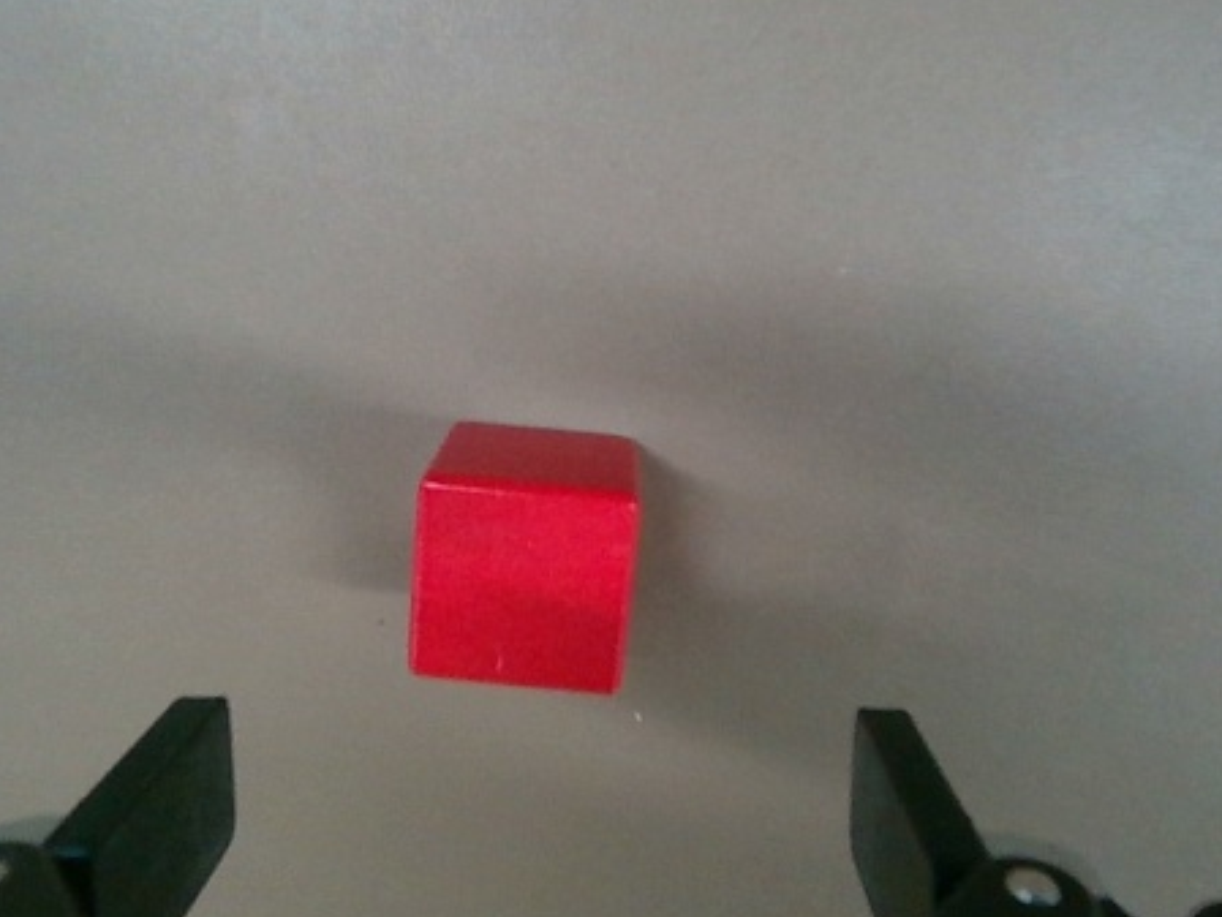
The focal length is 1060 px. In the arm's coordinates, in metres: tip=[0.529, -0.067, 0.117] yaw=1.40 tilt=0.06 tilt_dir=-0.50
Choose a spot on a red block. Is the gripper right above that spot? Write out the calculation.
Red block: at (526, 531)
Spot straight below the gripper: (568, 615)
Gap right in the image ≈ -0.008 m
Gap up in the image ≈ 0.019 m
Image right, in the arm's axes = (cos(yaw), sin(yaw)) = (cos(1.40), sin(1.40)) = (0.170, 0.985)
Image up, in the arm's axes = (-sin(yaw), cos(yaw)) = (-0.985, 0.170)
Move = gap right × image right + gap up × image up = -0.008 × (0.170, 0.985) + 0.019 × (-0.985, 0.170) = (-0.020, -0.005) m
Target = tip + move = (0.529, -0.067) + (-0.020, -0.005) = (0.509, -0.072) m
Length of the move = √((-0.020)² + (-0.005)²) = 0.021 m
Lined up (within 0.02 m)? 0.021 ≥ 0.02, so no
